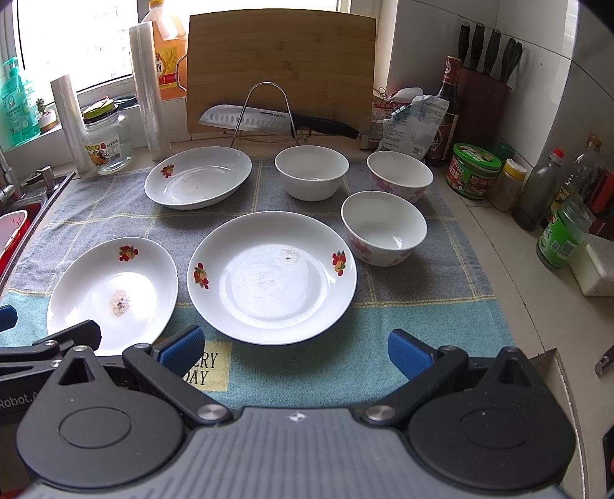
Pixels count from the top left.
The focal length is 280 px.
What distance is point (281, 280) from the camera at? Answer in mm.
325mm.

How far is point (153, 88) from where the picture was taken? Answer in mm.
419mm.

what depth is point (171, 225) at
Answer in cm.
39cm.

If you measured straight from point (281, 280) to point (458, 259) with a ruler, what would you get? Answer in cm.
25cm.

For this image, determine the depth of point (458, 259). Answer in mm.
362mm.

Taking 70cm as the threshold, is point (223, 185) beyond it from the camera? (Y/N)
N.

